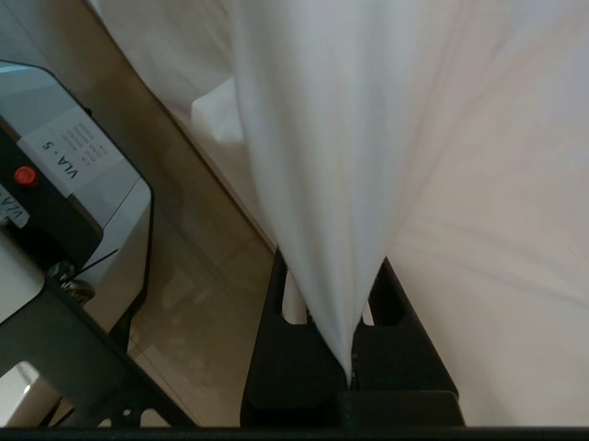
At what distance from the camera does the spot at pixel (x=81, y=176) appear in centimetres? No need to be exact.
=> The camera is 64 centimetres from the spot at pixel (x=81, y=176).
please estimate depth for the spot at pixel (x=102, y=214)
Give it in centimetres. No need to be exact.
=> 63 centimetres, roughly.
Is the gap between the camera and the spot at pixel (x=51, y=301) smaller than 21 centimetres? Yes or no?
=> no
Please report the distance between the lens and the spot at pixel (x=81, y=321). Give it in centimetres. No need to be exact.
=> Approximately 28 centimetres.
How far from the camera would you say the spot at pixel (x=80, y=139) is in centimetres? No need to be exact.
=> About 65 centimetres.
